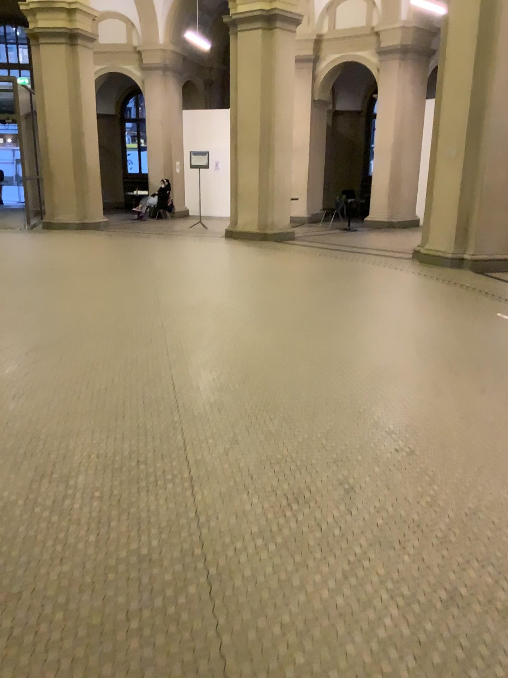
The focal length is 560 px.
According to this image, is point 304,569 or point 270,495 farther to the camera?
point 270,495

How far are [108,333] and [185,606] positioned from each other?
3.20 m

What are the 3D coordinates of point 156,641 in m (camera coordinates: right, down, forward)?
(-0.29, 0.93, 1.70)

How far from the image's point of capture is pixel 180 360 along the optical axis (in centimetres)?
416

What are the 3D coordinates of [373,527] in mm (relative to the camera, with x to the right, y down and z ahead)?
(481, 783, 2256)

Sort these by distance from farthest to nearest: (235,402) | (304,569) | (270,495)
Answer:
(235,402) → (270,495) → (304,569)

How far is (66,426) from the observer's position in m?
3.10

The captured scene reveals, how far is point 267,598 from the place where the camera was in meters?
1.86

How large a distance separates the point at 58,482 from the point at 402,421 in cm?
187

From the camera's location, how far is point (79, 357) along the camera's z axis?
4.18 metres

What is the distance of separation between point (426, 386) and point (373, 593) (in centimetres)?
205

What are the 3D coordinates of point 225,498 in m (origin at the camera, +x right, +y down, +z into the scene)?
(-0.12, 0.72, 2.45)

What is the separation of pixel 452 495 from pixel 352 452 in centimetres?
54

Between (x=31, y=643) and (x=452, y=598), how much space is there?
1.35 meters

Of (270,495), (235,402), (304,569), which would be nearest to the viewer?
(304,569)

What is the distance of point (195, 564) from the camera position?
6.66ft

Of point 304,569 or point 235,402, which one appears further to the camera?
point 235,402

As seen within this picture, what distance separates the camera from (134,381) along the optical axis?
12.3 feet

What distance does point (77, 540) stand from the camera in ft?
7.07

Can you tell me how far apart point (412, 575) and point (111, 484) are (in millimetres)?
1333

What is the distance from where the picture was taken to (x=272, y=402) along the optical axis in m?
3.44

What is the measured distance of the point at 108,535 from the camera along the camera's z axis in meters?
2.19
